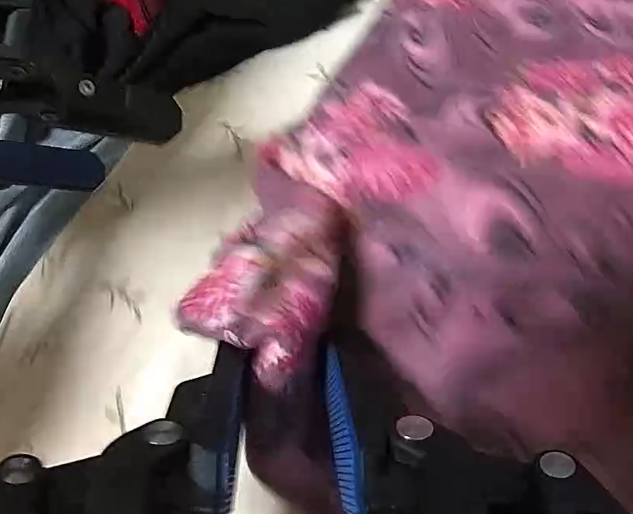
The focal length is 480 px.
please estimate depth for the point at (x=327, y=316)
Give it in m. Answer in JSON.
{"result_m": 0.113}

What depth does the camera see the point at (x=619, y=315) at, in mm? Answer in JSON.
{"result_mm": 89}

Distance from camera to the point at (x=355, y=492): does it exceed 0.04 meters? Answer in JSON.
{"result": true}

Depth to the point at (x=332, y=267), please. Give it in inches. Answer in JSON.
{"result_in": 4.6}

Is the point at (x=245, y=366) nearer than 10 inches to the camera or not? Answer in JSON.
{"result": true}

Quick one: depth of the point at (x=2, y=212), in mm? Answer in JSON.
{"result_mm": 208}

